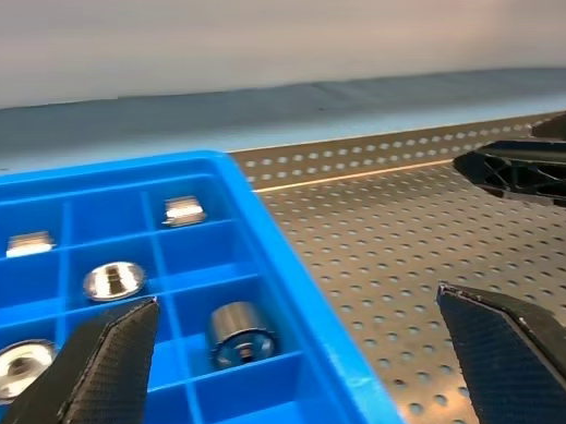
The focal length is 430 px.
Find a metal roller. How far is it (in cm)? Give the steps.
Pixel: (241, 339)
Edges: (208, 340), (267, 326)
Size in pixels = √((267 - 208)² + (340 - 326)²) = 61 px
True size ≈ 2.8 cm
Distance = focal length × true size / size in pixels = 430 × 2.8 / 61 = 19.7 cm
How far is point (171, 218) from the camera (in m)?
0.274
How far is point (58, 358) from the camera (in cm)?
7.2
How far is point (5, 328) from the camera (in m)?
0.196
